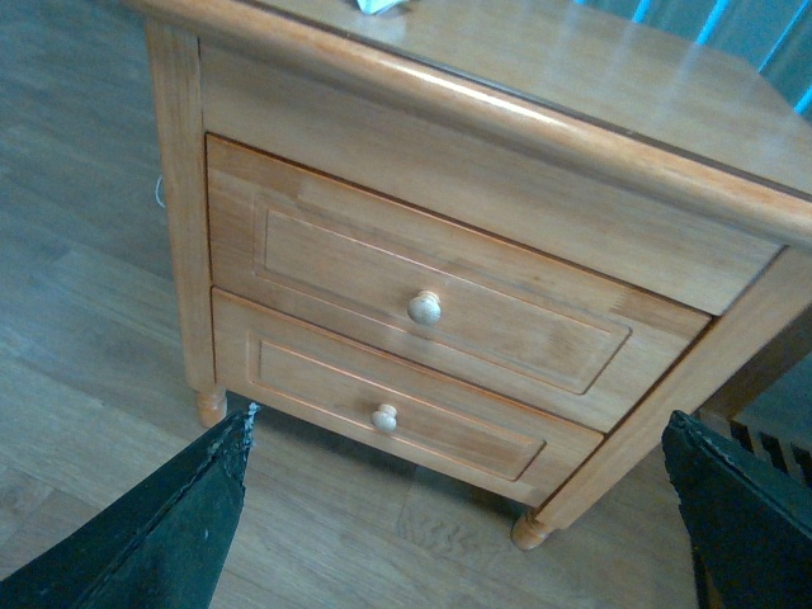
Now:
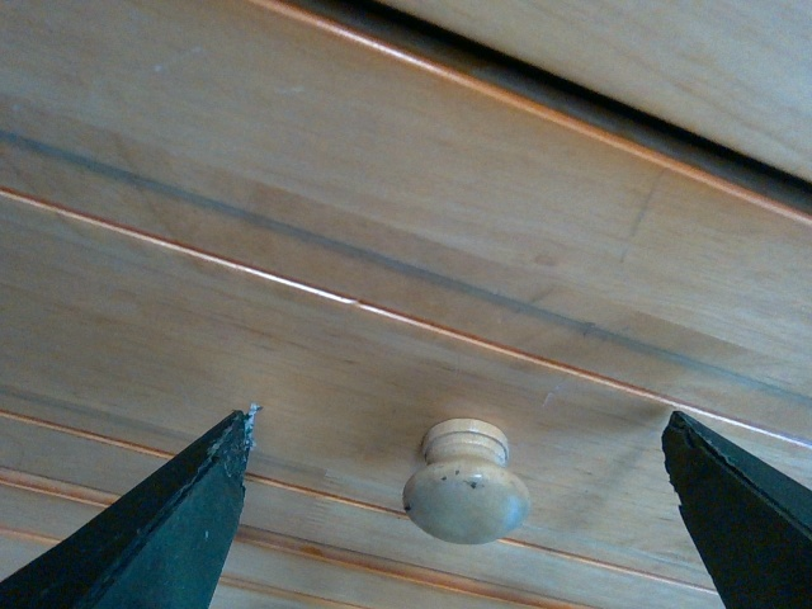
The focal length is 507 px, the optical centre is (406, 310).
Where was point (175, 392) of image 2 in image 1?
[349, 281]
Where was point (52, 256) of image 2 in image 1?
[327, 242]
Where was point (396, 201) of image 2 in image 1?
[403, 231]
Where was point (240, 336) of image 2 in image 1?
[368, 264]
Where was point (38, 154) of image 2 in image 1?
[331, 219]
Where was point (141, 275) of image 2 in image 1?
[347, 247]
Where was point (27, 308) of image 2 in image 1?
[316, 255]
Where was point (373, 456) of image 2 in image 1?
[403, 305]
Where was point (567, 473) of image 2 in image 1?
[460, 313]
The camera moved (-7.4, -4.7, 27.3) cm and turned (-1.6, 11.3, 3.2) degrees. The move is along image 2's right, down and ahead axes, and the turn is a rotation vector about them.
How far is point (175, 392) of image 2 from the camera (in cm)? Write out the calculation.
Same point in image 1: (349, 281)
Lens distortion: small
Without the rotation = (349, 281) rotated by (1.6, -11.3, -3.2) degrees = (242, 271)
Parallax in y = 271 − 392 = -121 px
Pixels from centre = 271 − 310 = -39 px
Depth = (focal length × move down − pixels from centre × move ahead) / parallax = (507 × (-4.7) − (-39) × 27.3) / (-121) = (-2382.9 − (-1064.7)) / (-121) = -1318.2 / (-121) = 10.9 cm
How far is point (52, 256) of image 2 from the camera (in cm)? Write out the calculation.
Same point in image 1: (327, 242)
Lens distortion: small
Without the rotation = (327, 242) rotated by (1.6, -11.3, -3.2) degrees = (215, 231)
Parallax in x = 215 − 52 = 163 px
Pixels from centre = 215 − 406 = -191 px
Depth = (focal length × move right − pixels from centre × move ahead) / parallax = (507 × (-7.4) − (-191) × 27.3) / 163 = (-3751.8 − (-5214.3)) / 163 = 1462.5 / 163 = 9.0 cm
